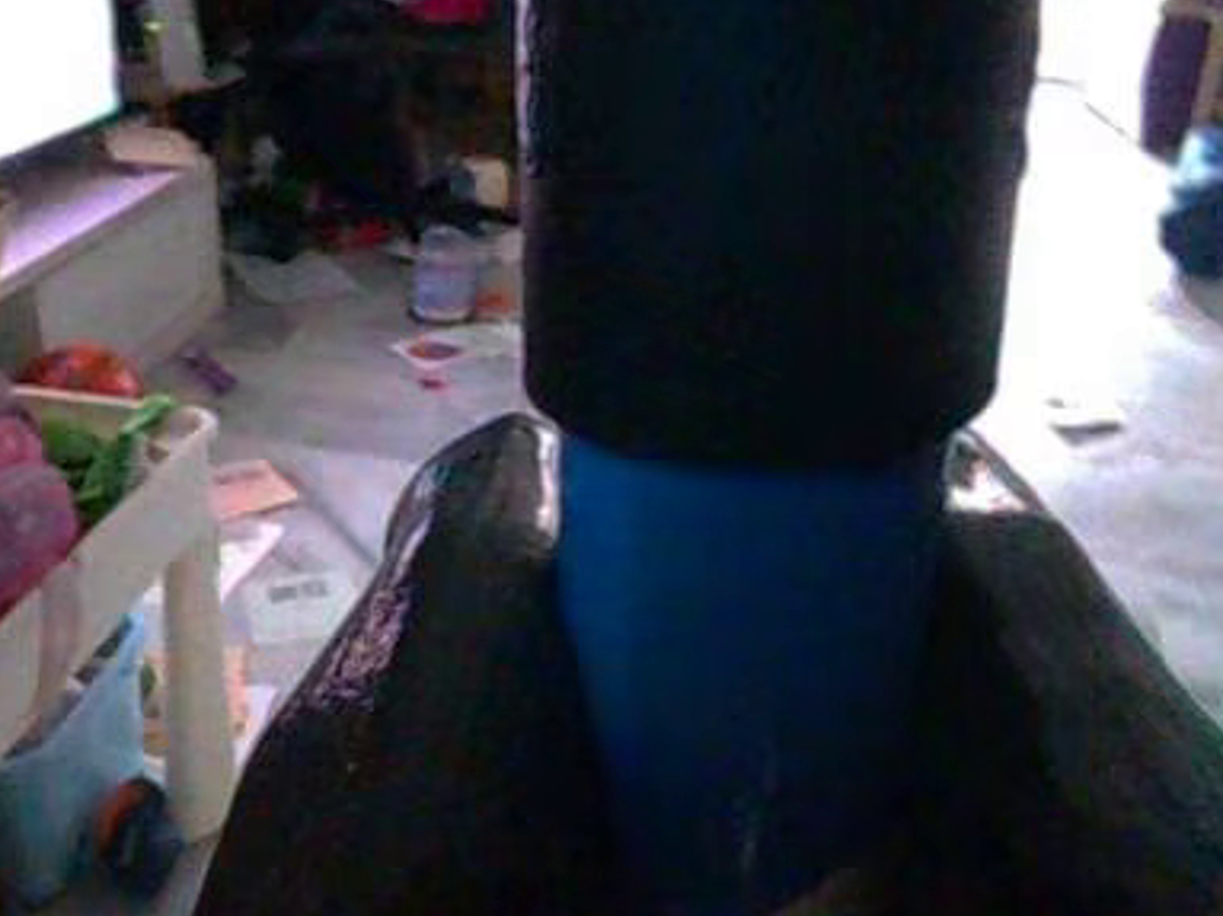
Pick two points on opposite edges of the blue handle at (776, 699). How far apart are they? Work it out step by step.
Real size ≈ 1.6 cm
Opposite edges: (585, 689), (904, 706)
Size in the image = √((904 − 585)² + (706 − 689)²) = 319 px
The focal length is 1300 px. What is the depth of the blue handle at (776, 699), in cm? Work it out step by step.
Depth = focal length × real size ÷ size in the image = 1300 × 1.6 ÷ 319 = 6.5 cm
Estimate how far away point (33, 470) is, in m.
0.821
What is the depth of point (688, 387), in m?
0.059
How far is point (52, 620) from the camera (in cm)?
83.1
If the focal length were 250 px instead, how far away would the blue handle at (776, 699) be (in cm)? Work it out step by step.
Depth = focal length × real size ÷ size in the image = 250 × 1.6 ÷ 319 = 1.3 cm
